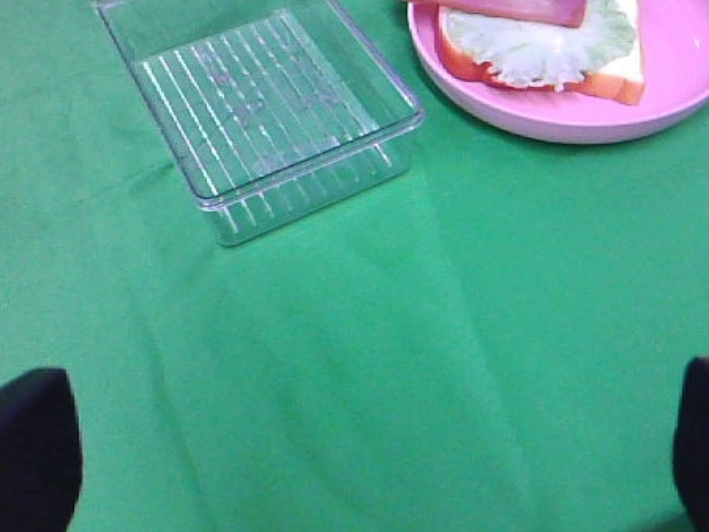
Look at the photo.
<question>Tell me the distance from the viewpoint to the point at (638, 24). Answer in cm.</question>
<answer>49.0 centimetres</answer>
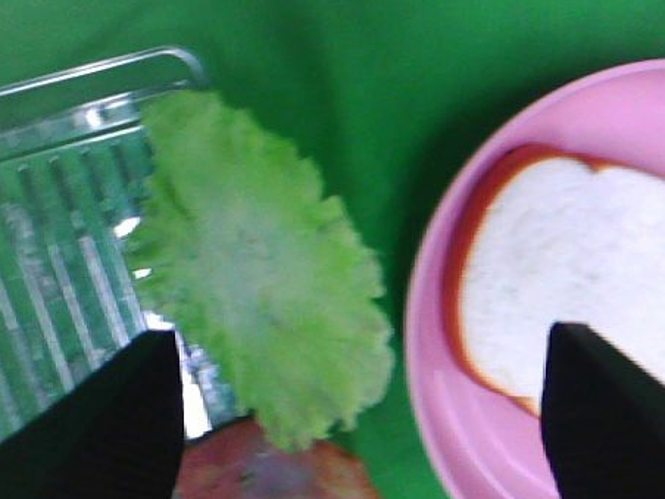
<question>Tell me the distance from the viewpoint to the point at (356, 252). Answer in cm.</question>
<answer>19.1 centimetres</answer>
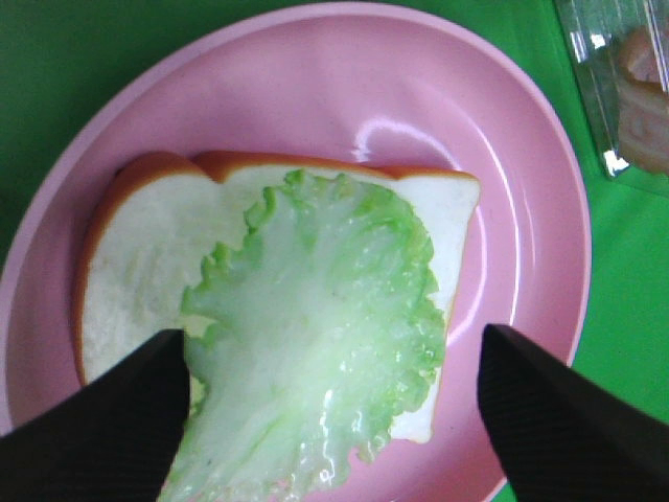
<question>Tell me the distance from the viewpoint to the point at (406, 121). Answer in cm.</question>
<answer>18.5 centimetres</answer>
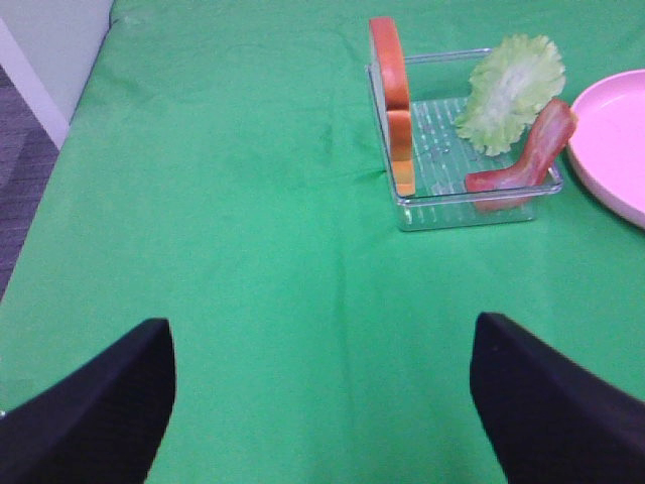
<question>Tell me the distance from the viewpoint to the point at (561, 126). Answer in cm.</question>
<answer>39.3 centimetres</answer>
